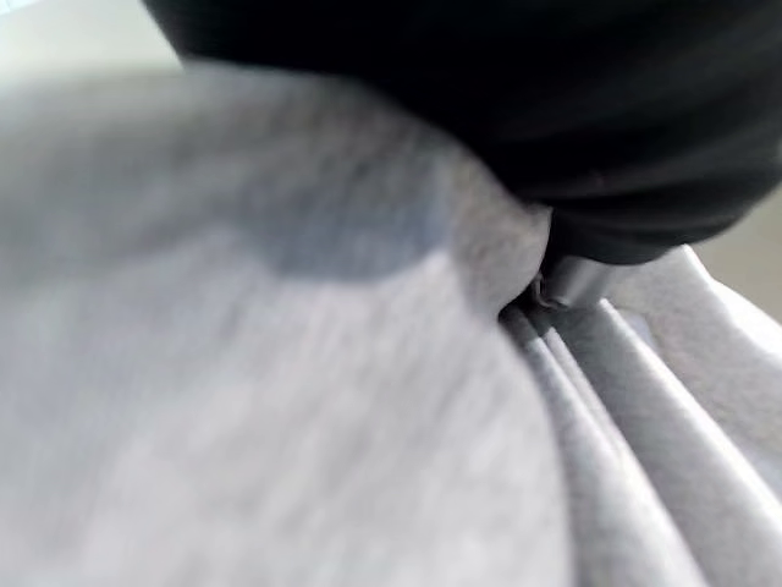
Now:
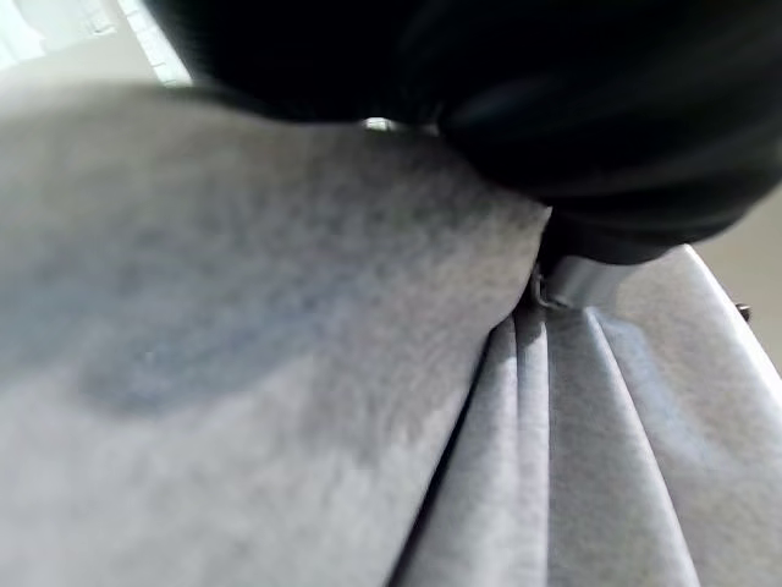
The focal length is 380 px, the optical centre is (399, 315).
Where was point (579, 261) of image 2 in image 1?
on the gripper
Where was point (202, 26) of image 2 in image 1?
on the gripper
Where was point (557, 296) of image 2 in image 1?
on the gripper
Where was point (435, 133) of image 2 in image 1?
moved
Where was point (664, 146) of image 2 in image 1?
on the gripper
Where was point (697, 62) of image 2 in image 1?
on the gripper
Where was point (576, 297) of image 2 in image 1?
on the gripper
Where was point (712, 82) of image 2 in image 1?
on the gripper
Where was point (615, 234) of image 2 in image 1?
on the gripper
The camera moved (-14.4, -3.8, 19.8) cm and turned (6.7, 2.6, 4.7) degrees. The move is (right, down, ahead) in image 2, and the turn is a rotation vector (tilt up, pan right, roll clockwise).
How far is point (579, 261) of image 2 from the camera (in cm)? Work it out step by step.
In image 1: it moves with the camera, so can't triangulate
Depth by eye ≈ 7.0 cm
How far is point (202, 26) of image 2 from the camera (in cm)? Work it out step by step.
In image 1: it moves with the camera, so can't triangulate
Depth by eye ≈ 4.4 cm
